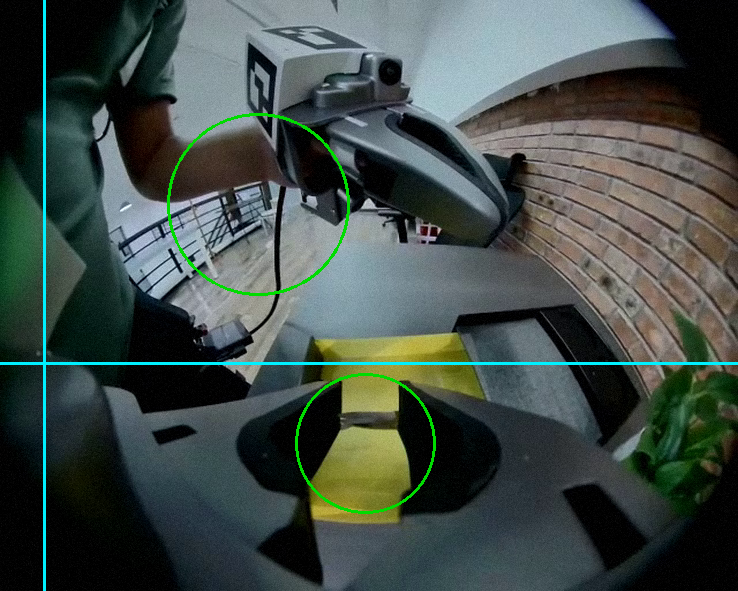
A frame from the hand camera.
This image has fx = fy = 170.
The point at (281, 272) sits 1944 mm from the camera.
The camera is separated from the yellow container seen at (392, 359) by 244 mm.
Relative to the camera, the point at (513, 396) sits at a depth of 137 mm.
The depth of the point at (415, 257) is 494 mm.
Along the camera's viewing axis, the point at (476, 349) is 186 mm out.
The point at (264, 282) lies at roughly 1813 mm from the camera.
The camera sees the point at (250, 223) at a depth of 3402 mm.
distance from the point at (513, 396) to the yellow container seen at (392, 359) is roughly 160 mm
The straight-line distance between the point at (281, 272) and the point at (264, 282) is 233 mm.
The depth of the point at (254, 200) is 3175 mm.
